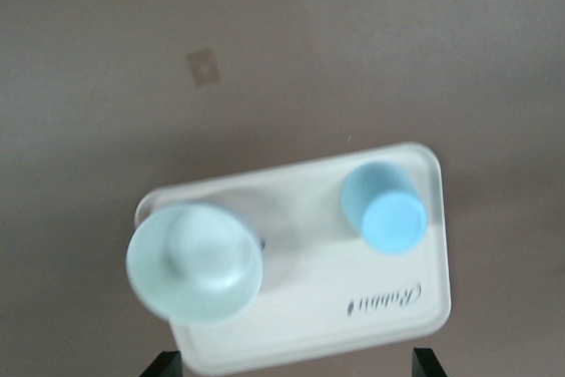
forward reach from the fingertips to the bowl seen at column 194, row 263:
229 millimetres
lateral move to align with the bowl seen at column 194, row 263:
121 millimetres to the left
